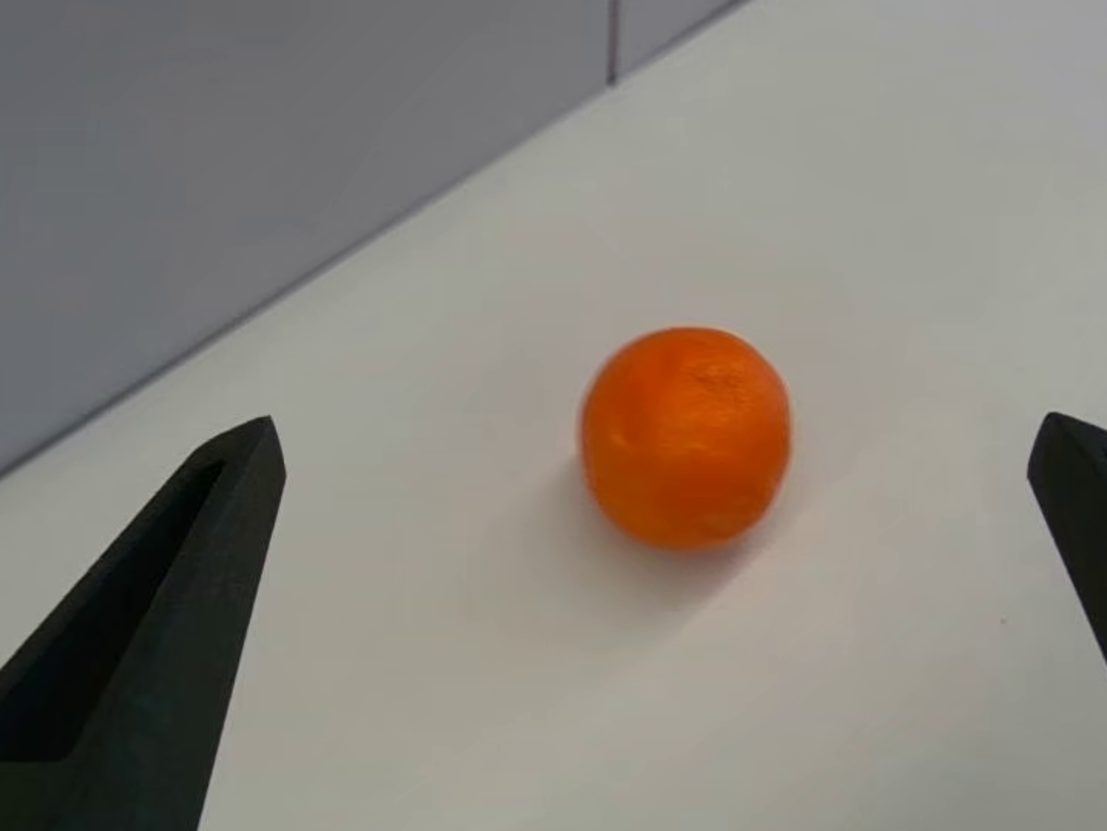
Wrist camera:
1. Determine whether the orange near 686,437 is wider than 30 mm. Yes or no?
Yes.
